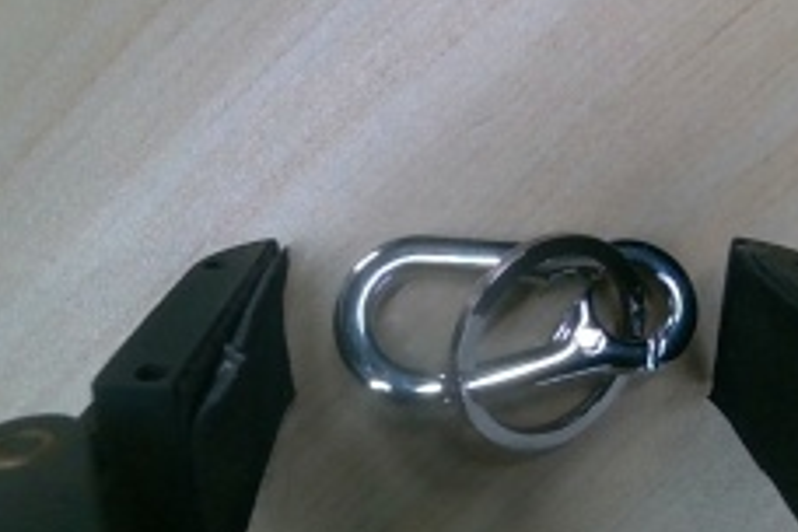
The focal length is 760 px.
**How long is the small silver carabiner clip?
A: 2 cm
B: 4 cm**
B

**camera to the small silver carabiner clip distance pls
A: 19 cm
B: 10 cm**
B

